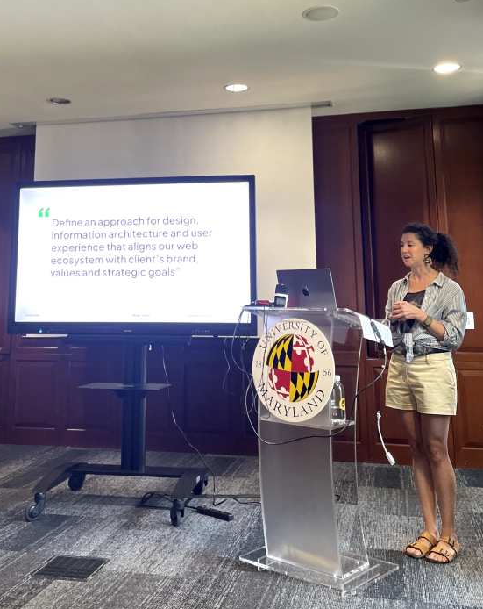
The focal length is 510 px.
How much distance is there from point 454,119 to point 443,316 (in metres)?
2.30

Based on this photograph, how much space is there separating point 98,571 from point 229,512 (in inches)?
33.5

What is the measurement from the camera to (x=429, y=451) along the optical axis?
2251 mm

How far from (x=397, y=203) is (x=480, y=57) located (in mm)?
1156

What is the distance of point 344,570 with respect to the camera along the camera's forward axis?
2.02 m

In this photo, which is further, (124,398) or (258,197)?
(258,197)

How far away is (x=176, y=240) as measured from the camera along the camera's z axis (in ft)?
10.5

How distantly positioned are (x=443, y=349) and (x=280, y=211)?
79.1 inches

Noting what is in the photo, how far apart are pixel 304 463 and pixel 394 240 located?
94.7 inches

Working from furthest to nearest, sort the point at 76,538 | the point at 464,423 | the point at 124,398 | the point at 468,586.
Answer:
1. the point at 464,423
2. the point at 124,398
3. the point at 76,538
4. the point at 468,586

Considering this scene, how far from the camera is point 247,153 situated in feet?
13.1

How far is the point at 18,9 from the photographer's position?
262 cm

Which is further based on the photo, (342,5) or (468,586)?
(342,5)

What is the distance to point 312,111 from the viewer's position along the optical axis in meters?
4.01

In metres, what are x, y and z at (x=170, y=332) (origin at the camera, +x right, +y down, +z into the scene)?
(-0.43, 0.17, 3.13)

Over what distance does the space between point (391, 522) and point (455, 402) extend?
87 centimetres

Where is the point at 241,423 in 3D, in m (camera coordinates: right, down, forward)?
(0.00, 0.92, 4.02)

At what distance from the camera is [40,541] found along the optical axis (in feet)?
8.10

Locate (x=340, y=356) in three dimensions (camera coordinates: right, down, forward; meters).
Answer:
(0.76, 0.40, 3.92)

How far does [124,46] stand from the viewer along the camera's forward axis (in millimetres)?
3001

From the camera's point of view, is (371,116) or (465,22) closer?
(465,22)

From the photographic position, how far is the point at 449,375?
2.23 metres

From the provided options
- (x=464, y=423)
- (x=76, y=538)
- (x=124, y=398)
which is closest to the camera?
(x=76, y=538)
